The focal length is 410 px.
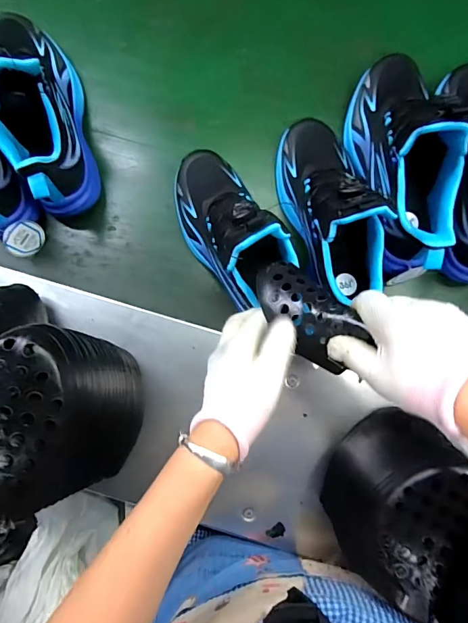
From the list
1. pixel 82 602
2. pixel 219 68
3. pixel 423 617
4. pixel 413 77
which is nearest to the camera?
pixel 82 602

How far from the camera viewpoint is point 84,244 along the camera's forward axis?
1.754ft

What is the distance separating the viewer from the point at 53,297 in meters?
0.515

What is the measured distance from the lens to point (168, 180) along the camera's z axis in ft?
1.807

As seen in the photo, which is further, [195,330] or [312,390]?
[312,390]

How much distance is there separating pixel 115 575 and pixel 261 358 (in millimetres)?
187

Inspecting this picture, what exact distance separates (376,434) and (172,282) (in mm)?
323

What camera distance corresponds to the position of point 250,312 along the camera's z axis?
15.51 inches

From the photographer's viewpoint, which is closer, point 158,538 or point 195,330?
point 158,538

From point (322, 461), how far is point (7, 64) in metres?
0.566

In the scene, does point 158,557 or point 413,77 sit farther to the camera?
point 413,77

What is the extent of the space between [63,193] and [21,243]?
0.092 m

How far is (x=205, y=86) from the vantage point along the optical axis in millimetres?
560

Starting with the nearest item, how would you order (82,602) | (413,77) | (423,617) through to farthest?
1. (82,602)
2. (423,617)
3. (413,77)

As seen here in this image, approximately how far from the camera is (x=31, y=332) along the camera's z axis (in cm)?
31.4

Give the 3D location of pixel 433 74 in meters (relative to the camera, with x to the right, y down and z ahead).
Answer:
(0.250, -0.296, 0.540)

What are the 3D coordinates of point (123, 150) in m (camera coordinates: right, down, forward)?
(-0.145, -0.208, 0.546)

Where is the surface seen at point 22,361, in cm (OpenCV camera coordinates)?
(-15.8, 3.8, 30.0)

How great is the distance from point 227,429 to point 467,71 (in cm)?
49.5

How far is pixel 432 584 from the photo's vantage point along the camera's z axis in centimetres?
34.3

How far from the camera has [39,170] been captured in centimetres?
44.0

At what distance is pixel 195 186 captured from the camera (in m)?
0.493

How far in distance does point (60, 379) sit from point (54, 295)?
0.230 m
